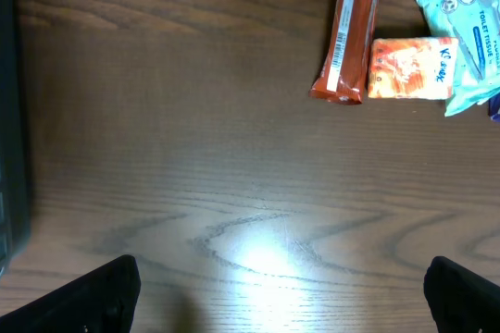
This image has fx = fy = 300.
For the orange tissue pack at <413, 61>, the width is 5.2 cm.
